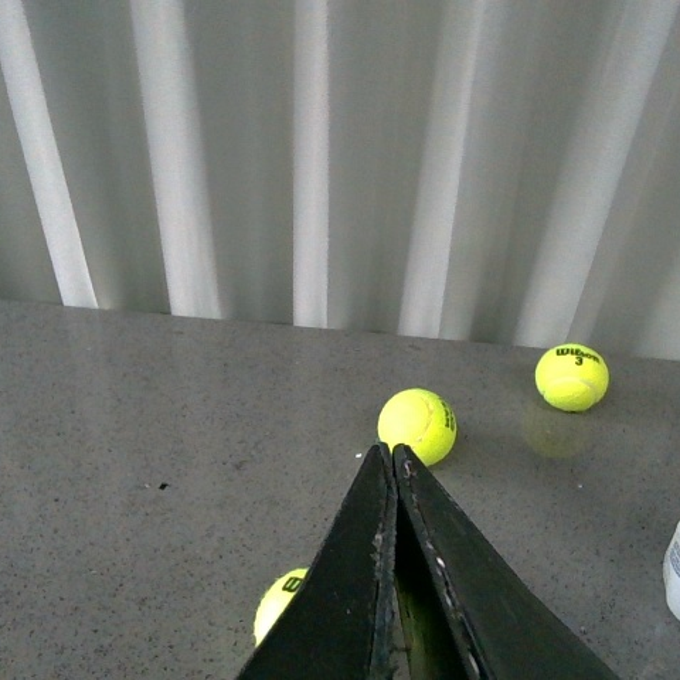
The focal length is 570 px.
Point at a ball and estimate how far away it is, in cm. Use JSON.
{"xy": [571, 374], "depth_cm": 55.0}
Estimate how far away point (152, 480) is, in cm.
46.6
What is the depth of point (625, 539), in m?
0.441
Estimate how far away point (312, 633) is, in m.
0.059
